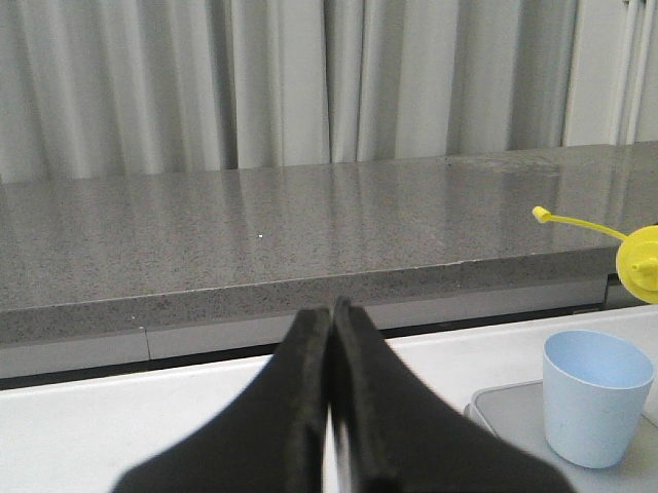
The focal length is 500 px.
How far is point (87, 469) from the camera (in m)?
0.44
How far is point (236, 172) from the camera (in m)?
1.11
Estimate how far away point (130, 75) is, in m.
1.06
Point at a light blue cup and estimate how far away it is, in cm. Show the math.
Pixel: (588, 369)
Opposite edges: (566, 458), (608, 334)
Size in pixels = √((608 − 566)² + (458 − 334)²) = 131 px
Real size ≈ 10.0 cm
Depth = focal length × real size / size in pixels = 500 × 10.0 / 131 = 38.2 cm
